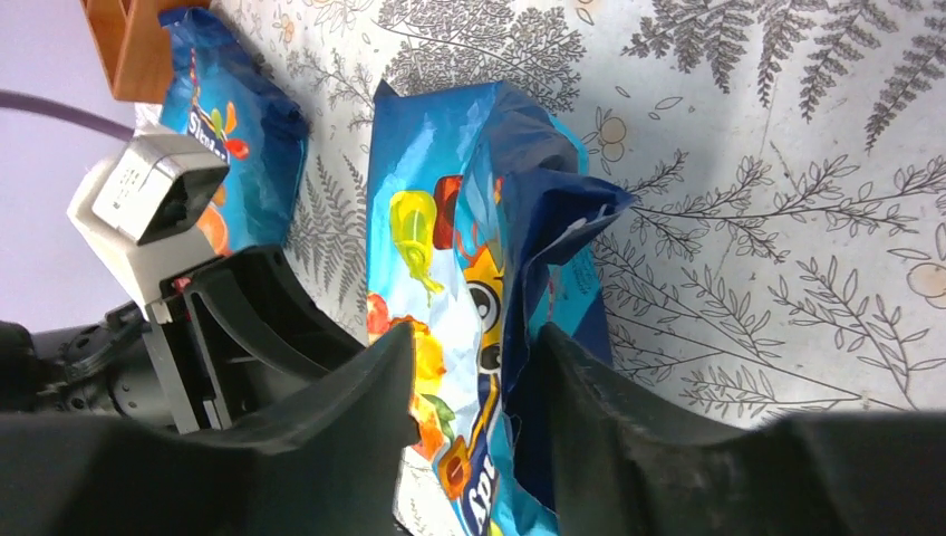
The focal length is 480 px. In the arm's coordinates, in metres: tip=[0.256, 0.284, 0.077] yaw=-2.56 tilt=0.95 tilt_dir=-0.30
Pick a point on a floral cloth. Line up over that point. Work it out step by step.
Floral cloth: at (753, 106)
Spot straight below the gripper: (476, 332)
Gap right in the image ~ 0.056 m
Gap up in the image ~ 0.069 m
Image right, in the arm's axes = (cos(yaw), sin(yaw)) = (cos(-2.56), sin(-2.56)) = (-0.836, -0.549)
Image up, in the arm's axes = (-sin(yaw), cos(yaw)) = (0.549, -0.836)
Move = gap right * image right + gap up * image up = 0.056 * (-0.836, -0.549) + 0.069 * (0.549, -0.836) = (-0.009, -0.088) m
Goal = tip + move = (0.256, 0.284) + (-0.009, -0.088) = (0.247, 0.196) m
Distance to move = sqrt((-0.009)**2 + (-0.088)**2) = 0.088 m
Lined up before the move (within 0.02 m)? 0.088 >= 0.02, so no
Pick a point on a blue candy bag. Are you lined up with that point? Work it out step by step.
Blue candy bag: at (228, 106)
Spot straight below the gripper: (476, 332)
Gap right in the image ~ -0.239 m
Gap up in the image ~ 0.092 m
Image right, in the arm's axes = (cos(yaw), sin(yaw)) = (cos(-2.56), sin(-2.56)) = (-0.836, -0.549)
Image up, in the arm's axes = (-sin(yaw), cos(yaw)) = (0.549, -0.836)
Move = gap right * image right + gap up * image up = -0.239 * (-0.836, -0.549) + 0.092 * (0.549, -0.836) = (0.250, 0.054) m
Goal = tip + move = (0.256, 0.284) + (0.250, 0.054) = (0.506, 0.338) m
Distance to move = sqrt(0.250**2 + 0.054**2) = 0.256 m
Lined up (within 0.02 m)? 0.256 >= 0.02, so no
